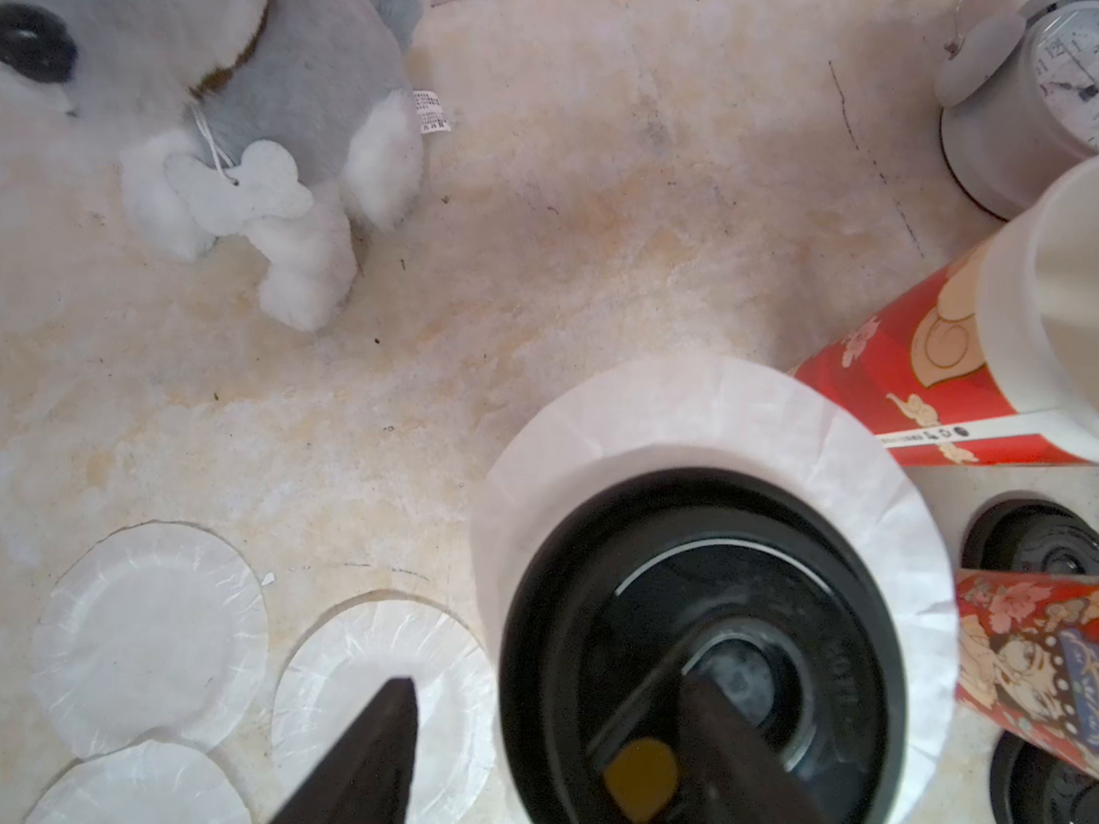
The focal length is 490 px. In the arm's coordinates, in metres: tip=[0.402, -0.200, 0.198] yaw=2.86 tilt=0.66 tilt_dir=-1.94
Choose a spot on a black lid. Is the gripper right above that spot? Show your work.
Black lid: pixel (695, 574)
Spot straight below the gripper: (545, 703)
Error right in the picture: about 0.030 m
Error up in the picture: about 0.023 m
Picture right, in the arm's axes = (cos(yaw), sin(yaw)) = (cos(2.86), sin(2.86)) = (-0.961, 0.278)
Picture up, in the arm's axes = (-sin(yaw), cos(yaw)) = (-0.278, -0.961)
Move = error right * picture right + error up * picture up = 0.030 * (-0.961, 0.278) + 0.023 * (-0.278, -0.961) = (-0.035, -0.014) m
Goal = tip + move = (0.402, -0.200) + (-0.035, -0.014) = (0.367, -0.214) m
Length of the move = sqrt((-0.035)^2 + (-0.014)^2) = 0.038 m
Lined up (within 0.02 m)? 0.038 >= 0.02, so no
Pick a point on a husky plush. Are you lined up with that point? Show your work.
Husky plush: pixel (191, 77)
Spot straight below the gripper: (545, 703)
Error right in the picture: about -0.114 m
Error up in the picture: about 0.169 m
Picture right, in the arm's axes = (cos(yaw), sin(yaw)) = (cos(2.86), sin(2.86)) = (-0.961, 0.278)
Picture up, in the arm's axes = (-sin(yaw), cos(yaw)) = (-0.278, -0.961)
Move = error right * picture right + error up * picture up = -0.114 * (-0.961, 0.278) + 0.169 * (-0.278, -0.961) = (0.063, -0.194) m
Goal = tip + move = (0.402, -0.200) + (0.063, -0.194) = (0.465, -0.394) m
Length of the move = sqrt(0.063^2 + (-0.194)^2) = 0.204 m
Lined up (within 0.02 m)? 0.204 >= 0.02, so no
